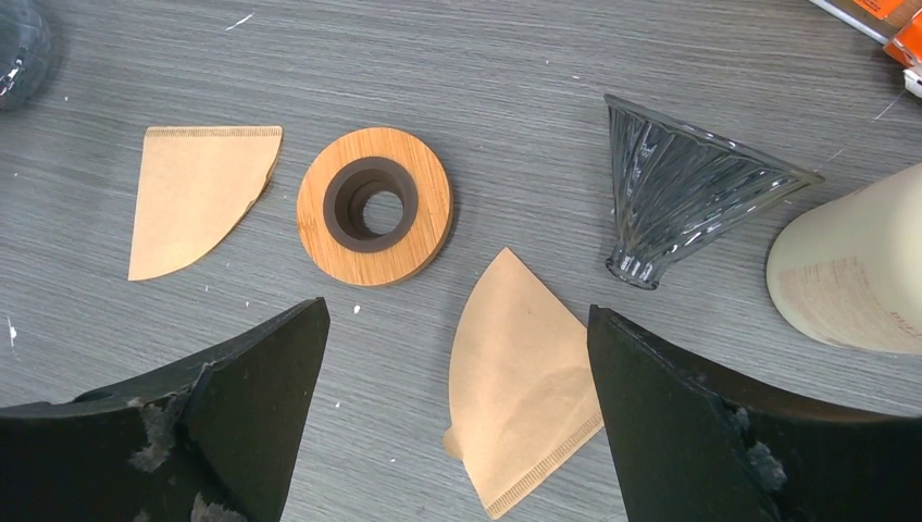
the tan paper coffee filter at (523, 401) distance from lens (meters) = 0.279
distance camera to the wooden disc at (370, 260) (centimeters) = 28.5
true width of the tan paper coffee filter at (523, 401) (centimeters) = 10.6
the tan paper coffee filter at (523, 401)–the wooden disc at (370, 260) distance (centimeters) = 12.5
